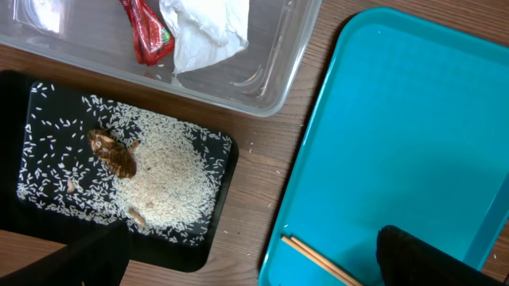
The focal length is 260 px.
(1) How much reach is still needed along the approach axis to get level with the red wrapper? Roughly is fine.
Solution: 23 cm
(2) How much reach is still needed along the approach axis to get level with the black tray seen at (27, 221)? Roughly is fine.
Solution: 18 cm
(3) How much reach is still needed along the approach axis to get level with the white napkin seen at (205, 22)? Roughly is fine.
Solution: 22 cm
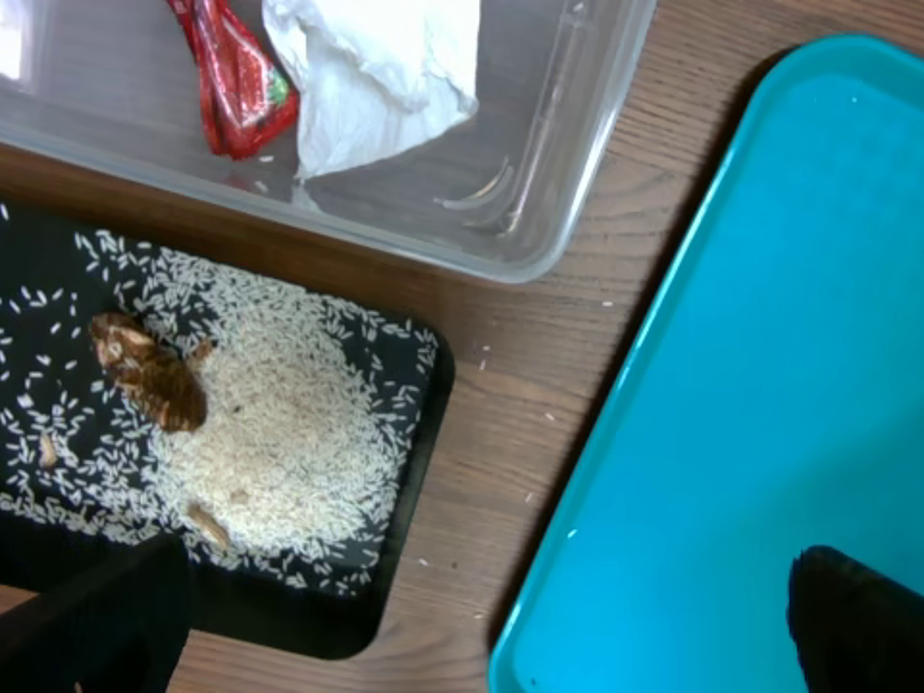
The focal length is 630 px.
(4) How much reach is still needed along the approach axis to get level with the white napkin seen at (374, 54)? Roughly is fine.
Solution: 22 cm
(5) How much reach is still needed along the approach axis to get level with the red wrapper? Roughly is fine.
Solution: 23 cm
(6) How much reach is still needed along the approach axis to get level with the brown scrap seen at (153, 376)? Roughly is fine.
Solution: 20 cm
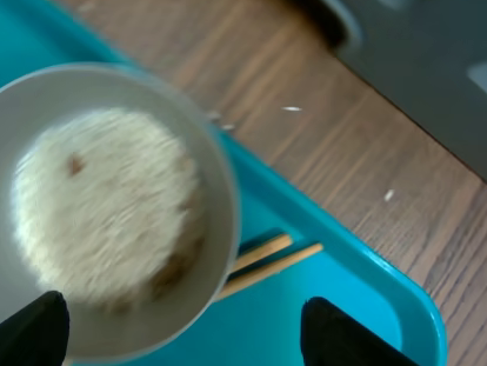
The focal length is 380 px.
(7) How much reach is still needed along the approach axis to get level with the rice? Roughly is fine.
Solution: 9 cm
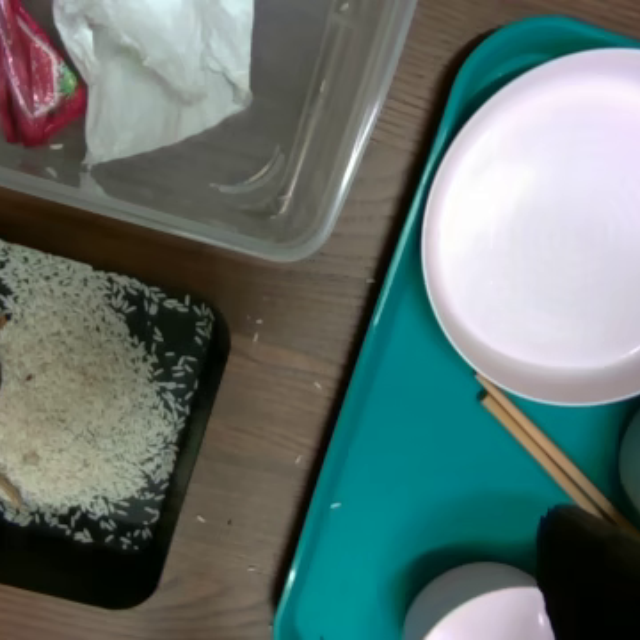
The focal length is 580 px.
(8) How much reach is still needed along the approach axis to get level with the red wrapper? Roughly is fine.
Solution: 23 cm
